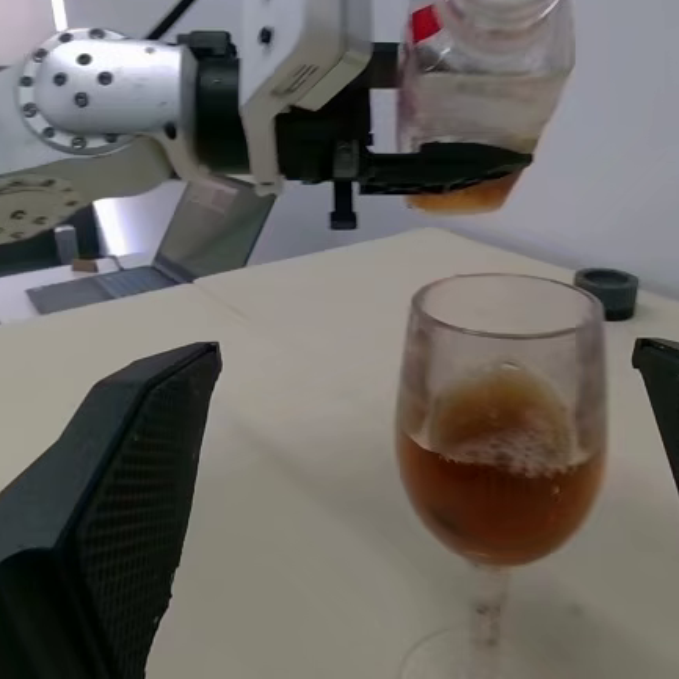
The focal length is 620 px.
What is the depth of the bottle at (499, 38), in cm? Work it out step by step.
True size ≈ 5.3 cm
Edge pixels: (405, 36), (573, 40)
Apparent size = √((573 − 405)² + (40 − 36)²) = 168 px
Distance from the camera = focal length × true size / apparent size = 620 × 5.3 / 168 = 19.6 cm
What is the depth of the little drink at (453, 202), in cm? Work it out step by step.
True size ≈ 4.0 cm
Edge pixels: (419, 210), (512, 190)
Apparent size = √((512 − 419)² + (210 − 190)²) = 95 px
Distance from the camera = focal length × true size / apparent size = 620 × 4.0 / 95 = 26.1 cm
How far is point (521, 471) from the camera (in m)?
0.175
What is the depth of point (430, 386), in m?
0.187
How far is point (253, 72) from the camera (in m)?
0.196
